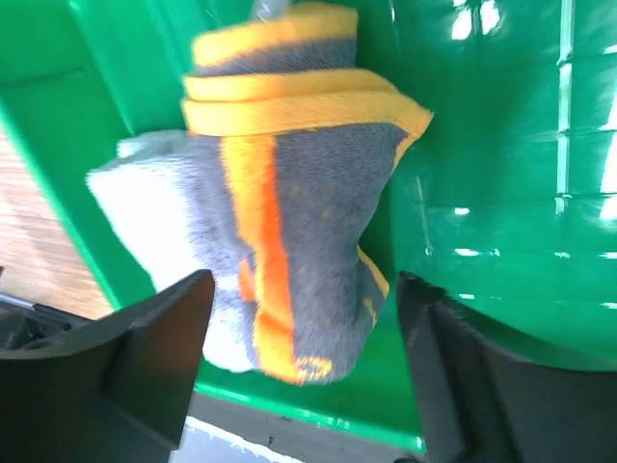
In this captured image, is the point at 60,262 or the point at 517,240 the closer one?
the point at 517,240

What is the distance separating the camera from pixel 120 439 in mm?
78

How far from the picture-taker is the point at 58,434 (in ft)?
0.201

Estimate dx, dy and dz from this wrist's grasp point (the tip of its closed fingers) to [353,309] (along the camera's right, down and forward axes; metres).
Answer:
(0.021, 0.014, 0.006)

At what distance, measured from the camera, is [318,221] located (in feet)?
0.428

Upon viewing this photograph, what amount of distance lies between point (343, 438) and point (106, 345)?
0.283m

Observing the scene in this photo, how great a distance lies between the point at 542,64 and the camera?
130mm

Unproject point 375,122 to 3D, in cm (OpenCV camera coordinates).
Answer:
(2.2, -3.7, 12.7)

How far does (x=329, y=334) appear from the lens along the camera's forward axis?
0.502 feet

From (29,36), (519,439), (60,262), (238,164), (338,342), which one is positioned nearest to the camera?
(519,439)

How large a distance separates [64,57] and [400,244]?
0.666 ft

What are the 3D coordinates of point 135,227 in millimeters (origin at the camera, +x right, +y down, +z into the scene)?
(-82, -2, 177)

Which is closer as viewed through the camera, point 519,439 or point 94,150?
point 519,439

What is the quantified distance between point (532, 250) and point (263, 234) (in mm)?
118

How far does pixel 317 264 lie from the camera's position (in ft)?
0.449

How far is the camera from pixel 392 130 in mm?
135

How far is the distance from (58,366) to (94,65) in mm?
211

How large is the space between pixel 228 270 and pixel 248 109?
0.312 feet

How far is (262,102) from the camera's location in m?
0.115

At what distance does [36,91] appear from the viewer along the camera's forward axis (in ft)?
0.621

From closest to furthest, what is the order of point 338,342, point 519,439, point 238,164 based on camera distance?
point 519,439
point 238,164
point 338,342

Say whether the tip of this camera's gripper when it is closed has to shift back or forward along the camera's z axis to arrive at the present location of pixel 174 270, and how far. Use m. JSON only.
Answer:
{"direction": "forward", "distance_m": 0.035}

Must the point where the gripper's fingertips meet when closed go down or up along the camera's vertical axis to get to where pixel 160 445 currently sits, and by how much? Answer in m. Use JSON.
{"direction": "down", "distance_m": 0.037}

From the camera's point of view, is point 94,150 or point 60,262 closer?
point 94,150

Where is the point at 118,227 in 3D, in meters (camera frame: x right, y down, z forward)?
(-0.094, -0.002, 0.185)

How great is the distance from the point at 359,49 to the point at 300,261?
0.090m

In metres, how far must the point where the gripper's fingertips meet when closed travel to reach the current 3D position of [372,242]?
0.062
